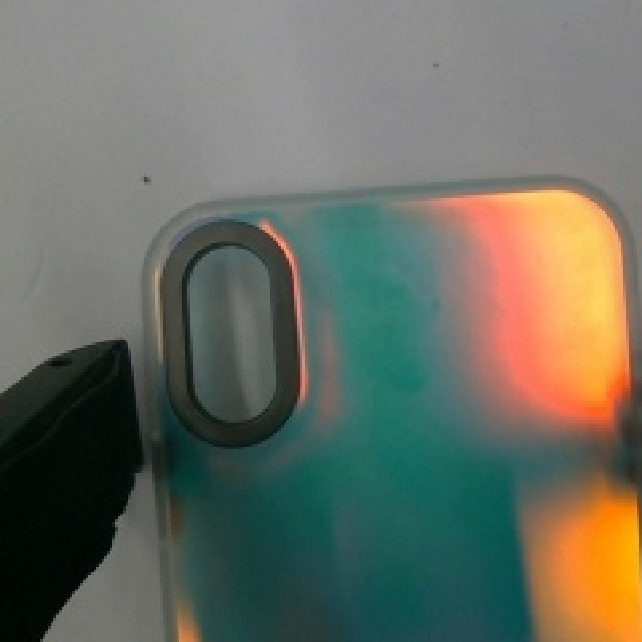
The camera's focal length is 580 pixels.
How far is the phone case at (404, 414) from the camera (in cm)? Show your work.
True span ≈ 8.0 cm
Edges: (143, 423), (638, 407)
Span in pixels = √((638 − 143)² + (423 − 407)²) = 495 px
Distance = focal length × true span ÷ span in pixels = 580 × 8.0 ÷ 495 = 9.4 cm
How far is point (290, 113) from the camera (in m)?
0.10
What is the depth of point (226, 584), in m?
0.09
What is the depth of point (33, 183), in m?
0.10
